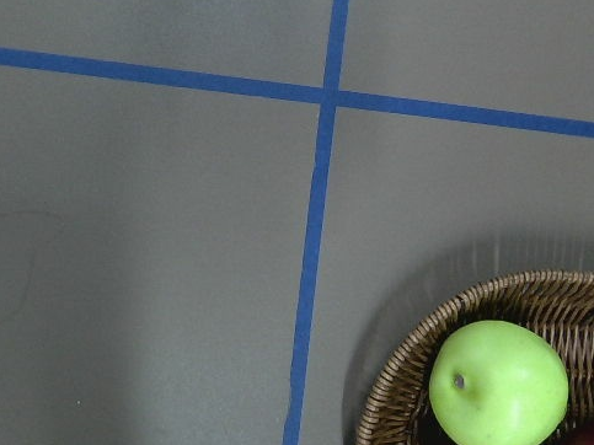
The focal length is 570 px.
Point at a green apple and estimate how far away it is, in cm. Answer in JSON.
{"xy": [498, 382], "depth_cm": 29.9}
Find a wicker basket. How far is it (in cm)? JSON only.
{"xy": [586, 314], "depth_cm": 35.8}
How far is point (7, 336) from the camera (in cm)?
34.2
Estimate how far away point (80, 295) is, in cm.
34.4
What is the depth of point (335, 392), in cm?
36.1
